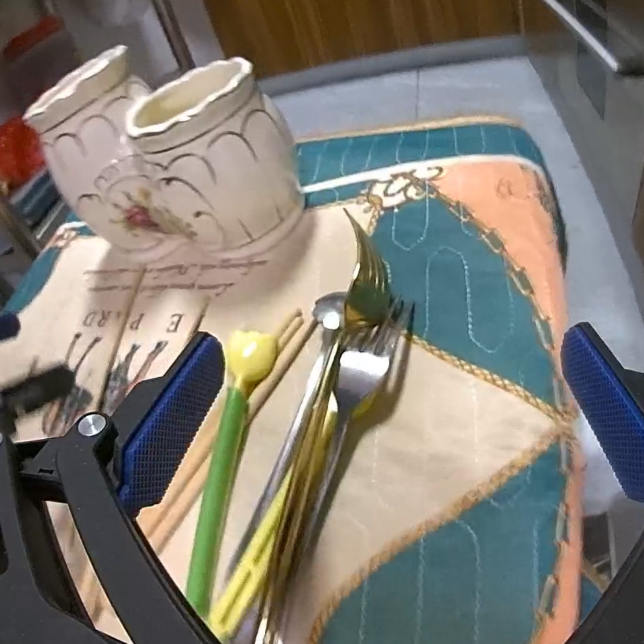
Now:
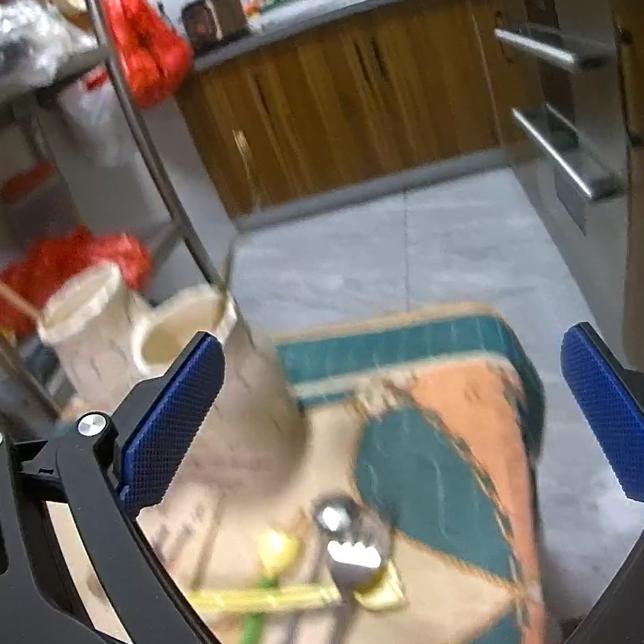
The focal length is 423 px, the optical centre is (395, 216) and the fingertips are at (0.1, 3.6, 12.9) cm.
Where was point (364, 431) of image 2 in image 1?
[378, 222]
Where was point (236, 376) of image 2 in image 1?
[241, 138]
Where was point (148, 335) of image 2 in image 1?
[144, 107]
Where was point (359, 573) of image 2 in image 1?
[364, 382]
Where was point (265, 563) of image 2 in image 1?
[239, 373]
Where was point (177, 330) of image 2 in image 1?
[176, 106]
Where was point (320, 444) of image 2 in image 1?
[327, 240]
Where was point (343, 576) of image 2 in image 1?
[344, 386]
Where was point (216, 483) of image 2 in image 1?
[199, 287]
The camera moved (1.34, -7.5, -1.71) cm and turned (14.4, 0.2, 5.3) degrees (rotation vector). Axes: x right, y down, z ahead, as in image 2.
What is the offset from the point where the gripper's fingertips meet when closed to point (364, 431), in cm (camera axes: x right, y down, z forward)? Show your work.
Match in image 1: (378, 222)
Lens distortion: too large to triangulate
Depth by eye: about 24.8 cm
Right of the camera: about -2.0 cm
Down from the camera: about 13.9 cm
From the fingertips = (right, down, depth) - fingertips = (-2.0, 13.9, 24.8) - (0.1, 3.6, 12.9) = (-2.1, 10.3, 11.9) cm
Between the fingers? no
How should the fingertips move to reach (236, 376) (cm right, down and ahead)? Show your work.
Match in image 1: (241, 138)
Lens distortion: too large to triangulate
Depth by eye: about 22.1 cm
Right of the camera: about -9.3 cm
Down from the camera: about 9.3 cm
From the fingertips = (right, down, depth) - fingertips = (-9.3, 9.3, 22.1) - (0.1, 3.6, 12.9) = (-9.4, 5.7, 9.2) cm
Between the fingers? no
